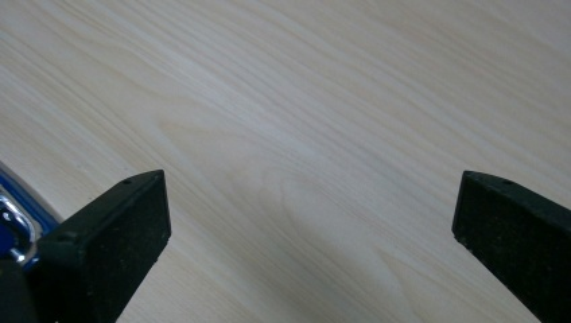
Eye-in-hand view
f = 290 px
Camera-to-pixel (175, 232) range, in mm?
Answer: 168 mm
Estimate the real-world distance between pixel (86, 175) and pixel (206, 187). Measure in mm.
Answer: 73 mm
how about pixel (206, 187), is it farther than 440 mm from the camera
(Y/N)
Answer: N
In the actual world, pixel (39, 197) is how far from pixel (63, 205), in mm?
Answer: 15 mm
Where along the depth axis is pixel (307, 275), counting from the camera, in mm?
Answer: 166 mm
